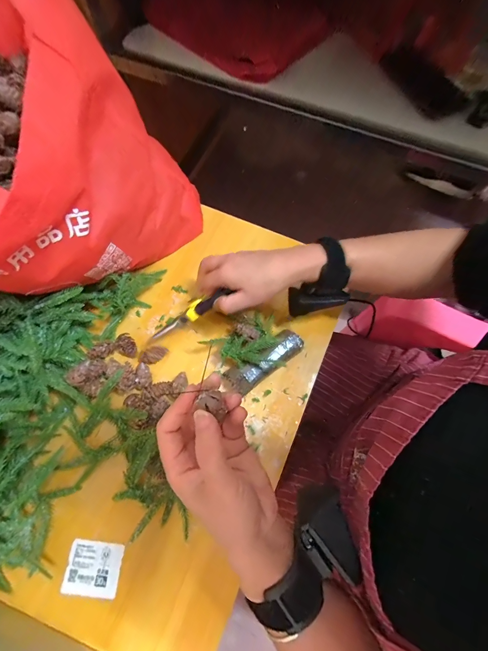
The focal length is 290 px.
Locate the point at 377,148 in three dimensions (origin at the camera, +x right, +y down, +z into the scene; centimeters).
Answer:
(23.4, -31.0, 50.4)

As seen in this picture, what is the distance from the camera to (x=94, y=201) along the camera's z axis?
298 mm

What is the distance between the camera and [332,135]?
0.516 metres

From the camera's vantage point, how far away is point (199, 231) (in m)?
0.471

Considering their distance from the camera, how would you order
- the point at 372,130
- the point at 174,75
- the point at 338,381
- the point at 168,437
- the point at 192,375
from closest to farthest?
the point at 168,437
the point at 192,375
the point at 338,381
the point at 372,130
the point at 174,75

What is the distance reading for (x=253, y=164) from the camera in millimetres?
671

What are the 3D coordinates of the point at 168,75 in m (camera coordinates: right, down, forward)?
(-0.148, -0.490, 0.565)

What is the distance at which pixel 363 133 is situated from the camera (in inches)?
19.31

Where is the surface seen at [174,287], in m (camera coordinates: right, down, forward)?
(-0.103, -0.056, 0.431)

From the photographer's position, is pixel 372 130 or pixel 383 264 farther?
pixel 372 130

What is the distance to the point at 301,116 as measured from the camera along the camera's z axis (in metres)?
0.507

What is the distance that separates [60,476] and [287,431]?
11.01 inches

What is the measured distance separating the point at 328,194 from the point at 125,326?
21.66 inches

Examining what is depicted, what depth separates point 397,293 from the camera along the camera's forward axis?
1.166ft

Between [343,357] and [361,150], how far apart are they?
1.246 feet

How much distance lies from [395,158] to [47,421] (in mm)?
683

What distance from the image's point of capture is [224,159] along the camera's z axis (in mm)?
696

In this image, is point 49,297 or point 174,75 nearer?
point 49,297

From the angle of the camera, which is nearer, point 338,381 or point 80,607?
point 80,607

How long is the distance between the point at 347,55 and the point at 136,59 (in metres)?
0.408

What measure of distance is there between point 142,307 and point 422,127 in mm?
535

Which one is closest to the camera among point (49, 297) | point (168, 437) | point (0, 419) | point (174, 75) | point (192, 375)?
point (168, 437)

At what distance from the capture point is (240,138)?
0.620m
